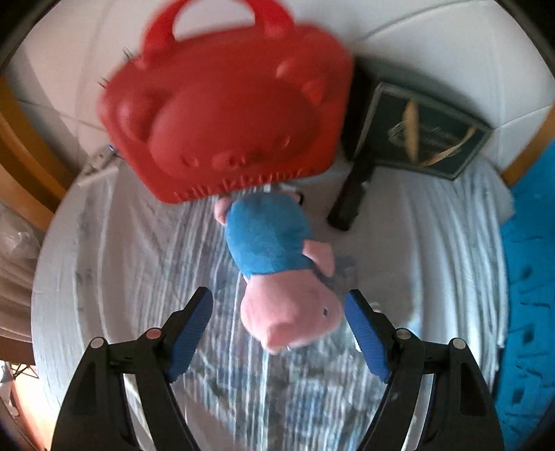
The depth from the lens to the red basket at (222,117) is 18.7cm.
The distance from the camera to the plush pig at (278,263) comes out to 17.9cm.
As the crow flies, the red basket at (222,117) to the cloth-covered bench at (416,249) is 30.8cm.
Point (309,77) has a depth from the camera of 17.2cm.
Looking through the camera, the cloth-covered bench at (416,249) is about 26.7cm away.
